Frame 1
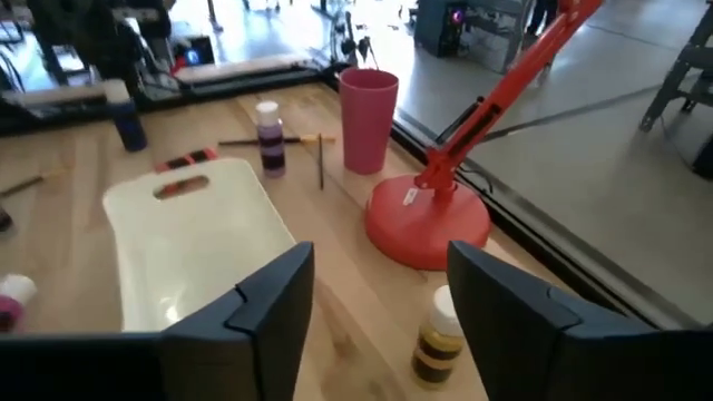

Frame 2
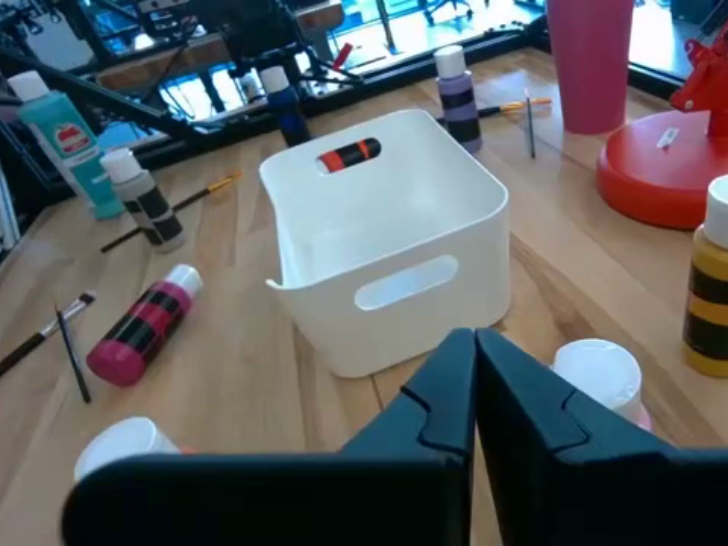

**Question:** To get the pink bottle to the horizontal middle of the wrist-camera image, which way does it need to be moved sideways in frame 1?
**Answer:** right

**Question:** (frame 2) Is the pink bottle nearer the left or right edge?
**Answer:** right

